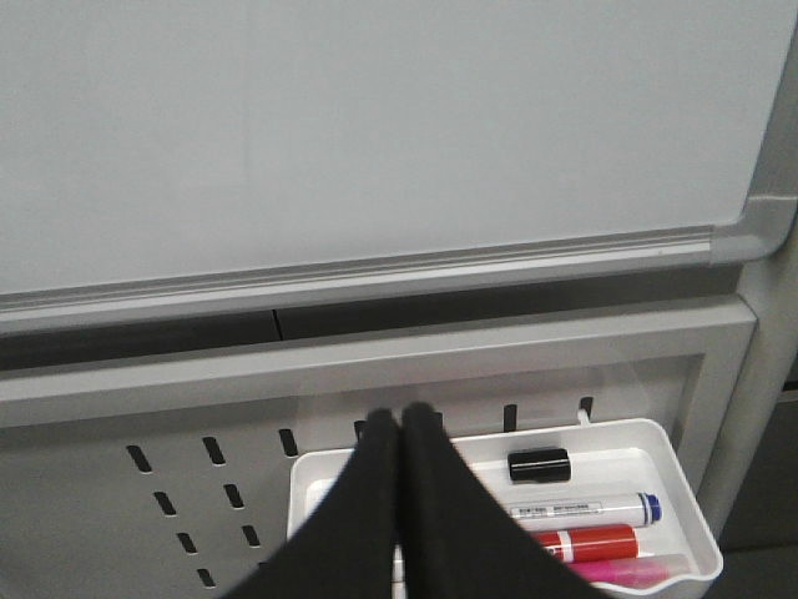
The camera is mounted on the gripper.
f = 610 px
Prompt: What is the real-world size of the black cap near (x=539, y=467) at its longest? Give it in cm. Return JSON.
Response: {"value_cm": 3}

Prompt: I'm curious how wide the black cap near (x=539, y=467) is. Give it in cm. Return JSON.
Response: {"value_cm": 2}

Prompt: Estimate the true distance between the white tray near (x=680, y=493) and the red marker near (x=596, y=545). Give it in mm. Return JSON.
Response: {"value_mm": 51}

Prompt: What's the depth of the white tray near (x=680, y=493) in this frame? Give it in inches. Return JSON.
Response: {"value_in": 12}

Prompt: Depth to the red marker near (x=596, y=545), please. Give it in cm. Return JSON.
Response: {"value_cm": 29}

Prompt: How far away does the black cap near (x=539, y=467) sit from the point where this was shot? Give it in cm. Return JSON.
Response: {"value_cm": 33}

